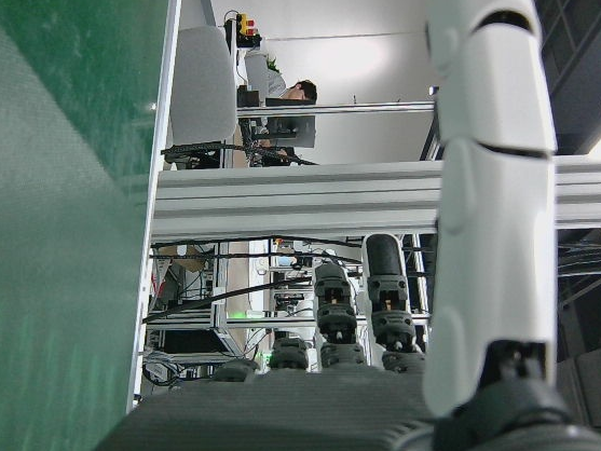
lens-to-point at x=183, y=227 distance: 0.445 m
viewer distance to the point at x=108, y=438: 0.082 m
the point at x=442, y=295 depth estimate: 0.073 m
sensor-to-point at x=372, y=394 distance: 0.088 m
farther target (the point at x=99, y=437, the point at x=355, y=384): The point at x=99, y=437
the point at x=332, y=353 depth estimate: 0.245 m
